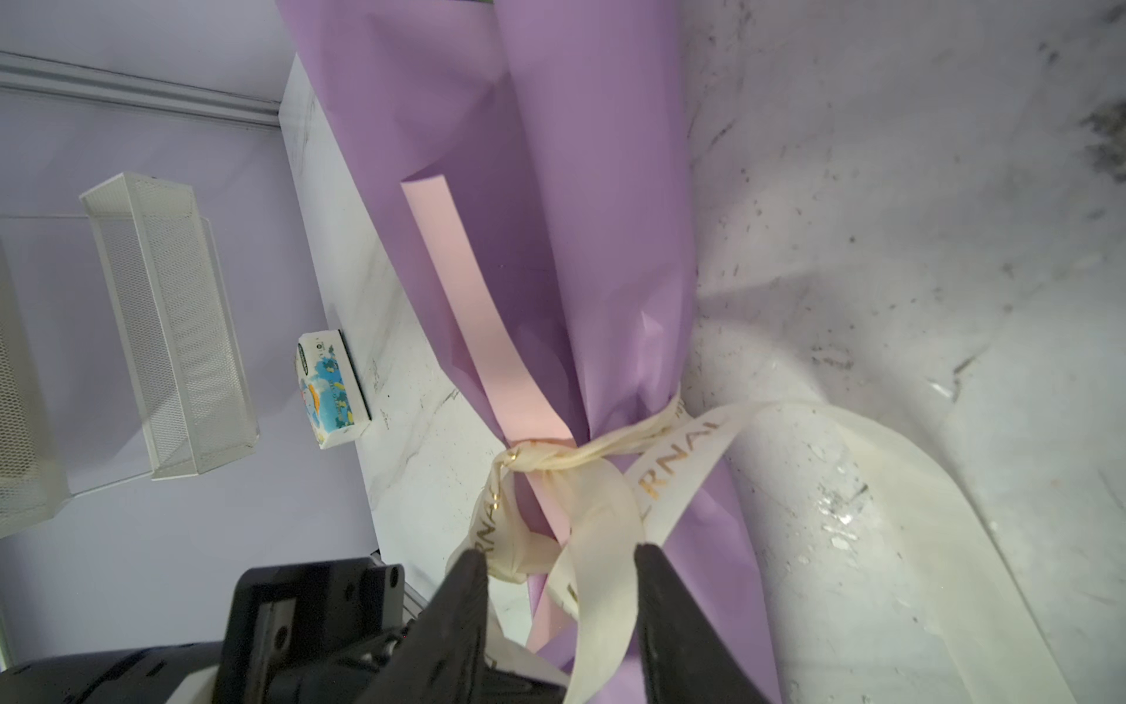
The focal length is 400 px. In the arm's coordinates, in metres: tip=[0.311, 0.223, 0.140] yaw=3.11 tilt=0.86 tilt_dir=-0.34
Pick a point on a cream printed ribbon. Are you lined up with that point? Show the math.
Cream printed ribbon: pixel (623, 509)
Where the gripper would land if lowered straight down: (663, 485)
Gap right in the image: about -0.008 m
Gap up in the image: about -0.007 m
Image right, in the arm's axes = (cos(yaw), sin(yaw)) = (cos(3.11), sin(3.11)) = (-1.000, 0.032)
Image up, in the arm's axes = (-sin(yaw), cos(yaw)) = (-0.032, -1.000)
Move = gap right * image right + gap up * image up = -0.008 * (-1.000, 0.032) + (-0.007) * (-0.032, -1.000) = (0.008, 0.007) m
Goal = tip + move = (0.311, 0.223) + (0.008, 0.007) = (0.319, 0.230) m
Distance to move = sqrt(0.008^2 + 0.007^2) = 0.011 m
Lined up (within 0.02 m)? 0.011 < 0.02, so yes
